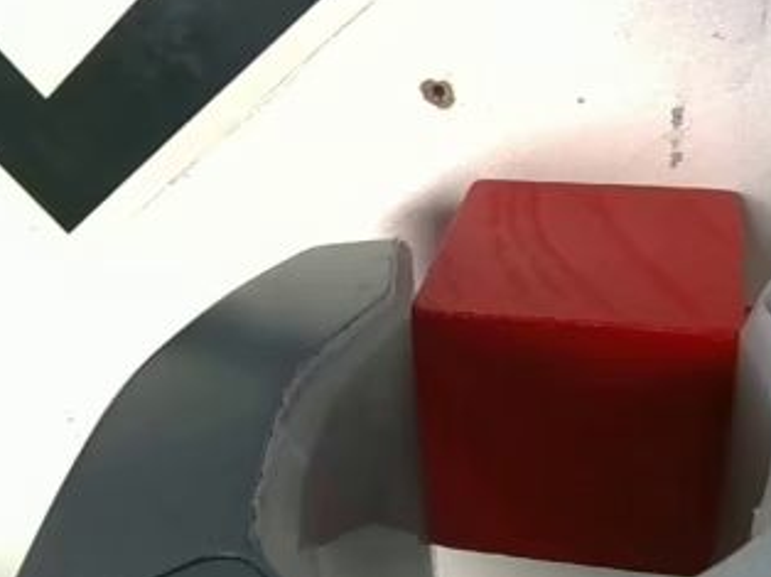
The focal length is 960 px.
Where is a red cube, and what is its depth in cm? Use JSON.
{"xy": [578, 313], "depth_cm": 11.3}
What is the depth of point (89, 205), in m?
0.171
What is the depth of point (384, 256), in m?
0.116
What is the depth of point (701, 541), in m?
0.121
